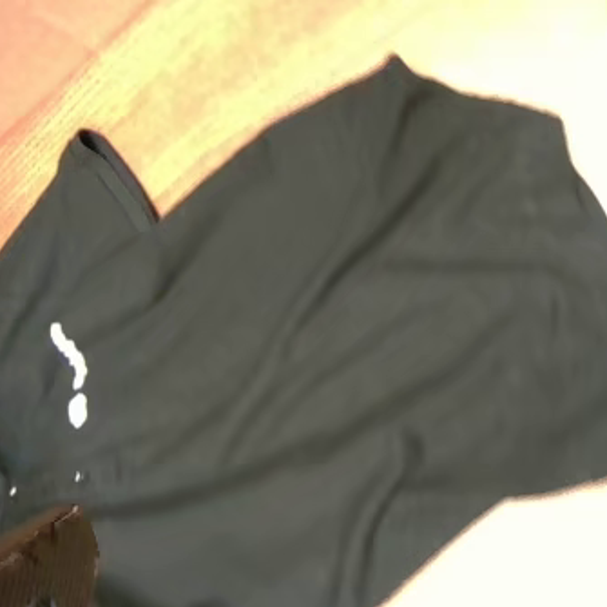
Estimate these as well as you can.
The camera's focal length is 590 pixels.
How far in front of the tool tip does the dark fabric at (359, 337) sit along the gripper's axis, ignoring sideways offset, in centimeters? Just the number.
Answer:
30.6
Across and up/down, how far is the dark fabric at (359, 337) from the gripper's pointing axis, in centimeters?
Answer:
left by 0.8, down by 11.3
